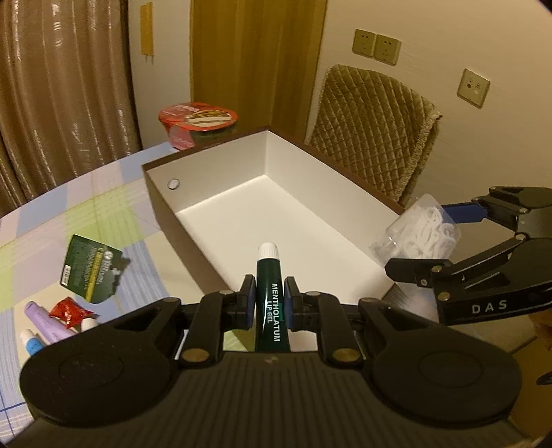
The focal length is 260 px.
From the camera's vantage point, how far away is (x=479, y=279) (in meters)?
0.104

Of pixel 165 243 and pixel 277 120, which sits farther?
pixel 277 120

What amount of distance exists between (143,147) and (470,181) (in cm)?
166.0

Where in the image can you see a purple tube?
(47,322)

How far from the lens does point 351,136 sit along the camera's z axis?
0.814 meters

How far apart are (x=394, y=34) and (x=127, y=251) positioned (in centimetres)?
90.7

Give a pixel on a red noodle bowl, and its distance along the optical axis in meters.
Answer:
(197, 122), 0.513 meters

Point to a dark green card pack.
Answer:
(90,269)

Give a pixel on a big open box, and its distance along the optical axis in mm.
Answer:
(206, 220), 439 mm

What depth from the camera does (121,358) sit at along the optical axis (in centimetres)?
5.2

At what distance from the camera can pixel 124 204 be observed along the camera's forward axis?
1.483 ft

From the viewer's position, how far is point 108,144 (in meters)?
1.255

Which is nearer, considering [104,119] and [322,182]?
[322,182]

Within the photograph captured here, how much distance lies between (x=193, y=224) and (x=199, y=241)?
3.9cm

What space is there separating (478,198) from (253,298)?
21.3 centimetres

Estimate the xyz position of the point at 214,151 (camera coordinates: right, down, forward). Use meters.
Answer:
(-0.097, -0.118, 0.422)

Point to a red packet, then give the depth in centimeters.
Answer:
(69, 311), 25.4 centimeters

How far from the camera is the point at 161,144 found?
61.7 centimetres

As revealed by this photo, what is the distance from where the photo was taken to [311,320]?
0.321ft

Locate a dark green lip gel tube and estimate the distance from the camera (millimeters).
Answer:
(271, 303), 130 millimeters

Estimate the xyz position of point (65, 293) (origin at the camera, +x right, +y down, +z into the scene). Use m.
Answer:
(-0.329, 0.117, 0.299)

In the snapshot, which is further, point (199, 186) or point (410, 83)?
point (410, 83)

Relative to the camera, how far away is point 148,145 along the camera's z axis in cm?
130.6
